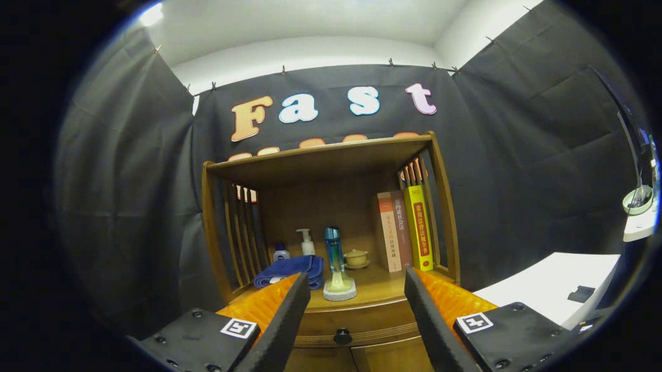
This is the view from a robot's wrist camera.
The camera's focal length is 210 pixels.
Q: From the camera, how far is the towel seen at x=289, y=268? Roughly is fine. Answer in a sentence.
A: Relative to the camera, the towel seen at x=289, y=268 sits at a depth of 59 centimetres.
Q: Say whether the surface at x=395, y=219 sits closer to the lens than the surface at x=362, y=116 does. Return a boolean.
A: True
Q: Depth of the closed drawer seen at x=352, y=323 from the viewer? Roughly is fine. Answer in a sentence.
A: Along the camera's viewing axis, the closed drawer seen at x=352, y=323 is 37 centimetres out.
